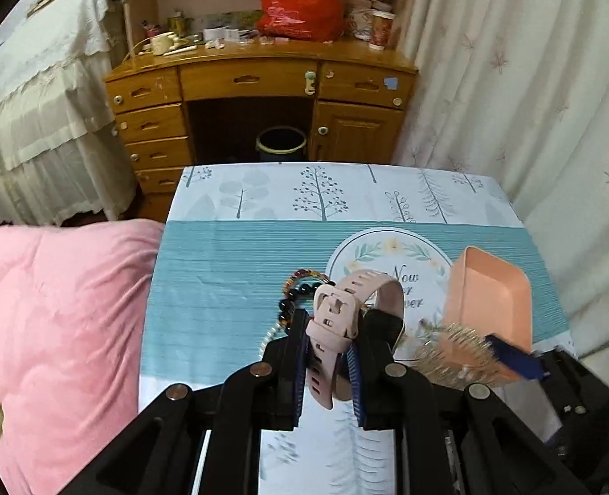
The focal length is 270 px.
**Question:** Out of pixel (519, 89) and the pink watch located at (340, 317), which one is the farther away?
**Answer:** pixel (519, 89)

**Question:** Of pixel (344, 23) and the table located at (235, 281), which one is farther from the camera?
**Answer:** pixel (344, 23)

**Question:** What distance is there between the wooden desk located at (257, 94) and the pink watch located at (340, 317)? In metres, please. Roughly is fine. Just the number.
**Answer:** 0.95

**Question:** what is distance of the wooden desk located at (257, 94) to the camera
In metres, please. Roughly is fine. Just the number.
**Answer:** 0.85

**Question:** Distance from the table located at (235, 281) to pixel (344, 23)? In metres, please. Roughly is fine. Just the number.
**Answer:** 1.10

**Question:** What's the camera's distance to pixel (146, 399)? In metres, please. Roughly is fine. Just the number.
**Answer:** 0.24

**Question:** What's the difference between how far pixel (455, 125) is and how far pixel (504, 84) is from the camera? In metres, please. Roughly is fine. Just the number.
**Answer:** 0.17

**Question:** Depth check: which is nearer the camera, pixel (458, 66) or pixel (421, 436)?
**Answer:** pixel (421, 436)

